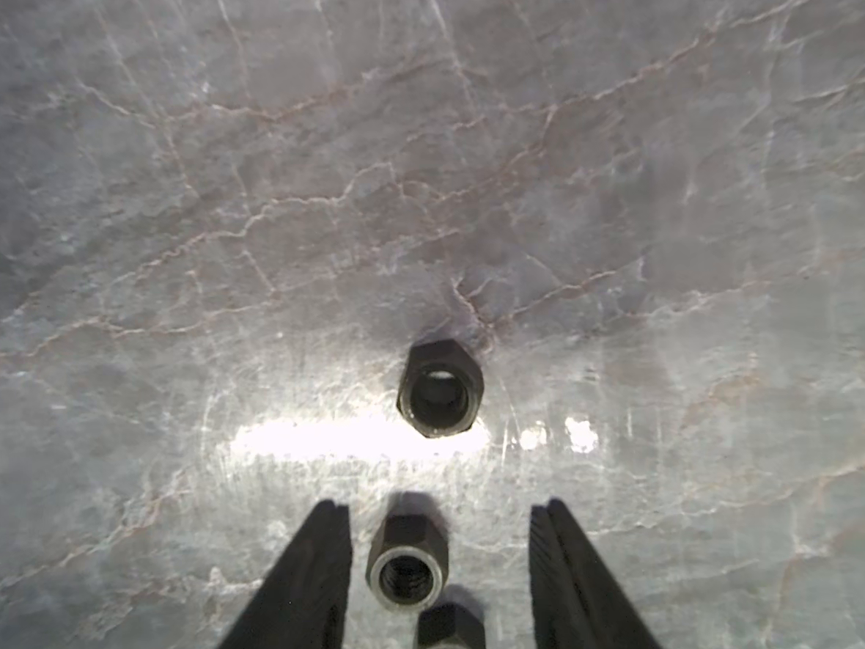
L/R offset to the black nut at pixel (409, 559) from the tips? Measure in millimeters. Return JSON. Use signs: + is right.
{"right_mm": -7}
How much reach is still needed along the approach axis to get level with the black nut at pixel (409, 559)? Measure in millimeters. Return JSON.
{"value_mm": 28}
